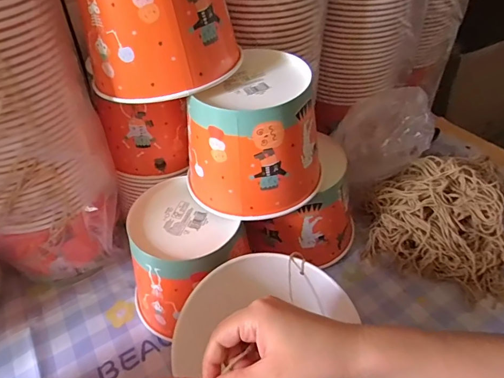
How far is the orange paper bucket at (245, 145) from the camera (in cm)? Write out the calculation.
Opposite edges: (253, 48), (253, 220)
Physical size ≈ 19.3 cm
Size in the image = 220 − 48 = 172 px
Focal length ≈ 380 px
Distance from the camera = focal length × physical size / size in the image = 380 × 19.3 / 172 = 42.6 cm
